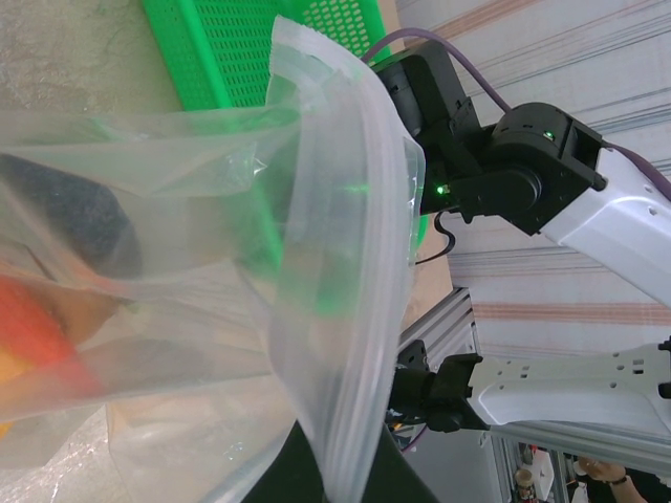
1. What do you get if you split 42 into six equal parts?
Each part is 7.
2. does the dark eggplant at (72, 215) sit further than 200 millimeters away from the lens
True or false?
True.
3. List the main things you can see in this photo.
clear zip bag, green basket, robot arms
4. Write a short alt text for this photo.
Robot gripper at a clear zip bag
5. Camera-wise, pixel (570, 220) or pixel (617, 56), which is closer? Use a full sentence.
When pixel (570, 220) and pixel (617, 56) are compared by distance to the camera, the closer is pixel (570, 220).
6. Are the camera and pixel (51, 132) more than 560 millimeters apart? True or false?
False.
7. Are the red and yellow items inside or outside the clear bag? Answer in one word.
inside
8. Pixel (424, 289): less than 330 millimeters from camera? True or false?
False.
